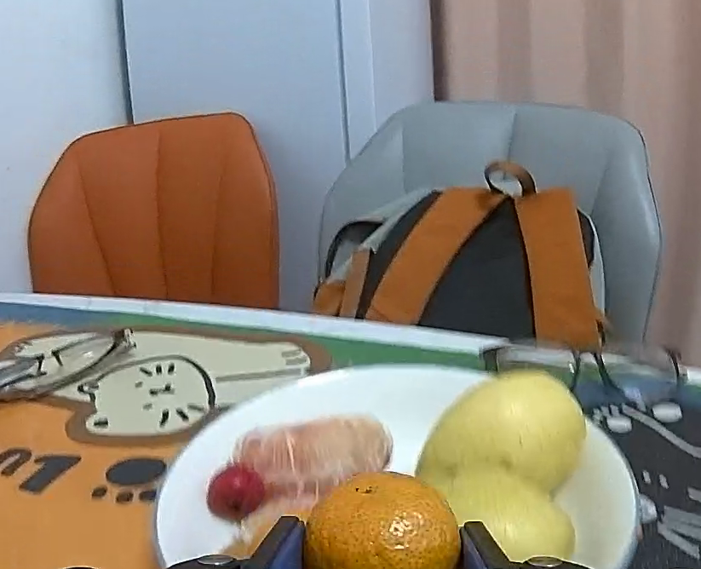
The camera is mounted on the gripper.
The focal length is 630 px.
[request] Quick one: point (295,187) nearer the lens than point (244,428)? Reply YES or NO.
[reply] NO
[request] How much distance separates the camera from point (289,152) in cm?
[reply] About 114.4 cm
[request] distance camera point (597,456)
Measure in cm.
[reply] About 26.0 cm
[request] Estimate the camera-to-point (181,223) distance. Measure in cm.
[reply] About 112.6 cm
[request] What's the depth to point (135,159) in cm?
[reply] About 114.1 cm
